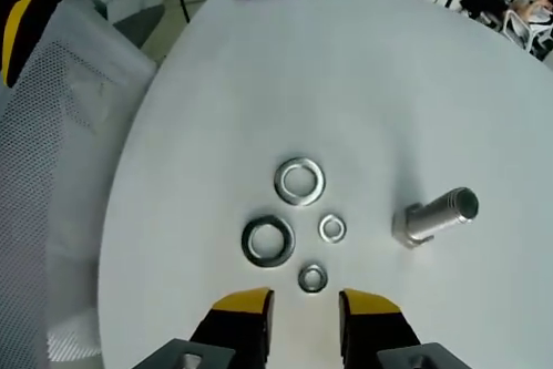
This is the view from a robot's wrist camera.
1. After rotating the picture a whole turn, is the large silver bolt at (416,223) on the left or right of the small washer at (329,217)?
right
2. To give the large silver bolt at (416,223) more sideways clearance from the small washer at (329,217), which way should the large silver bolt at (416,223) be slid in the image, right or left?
right
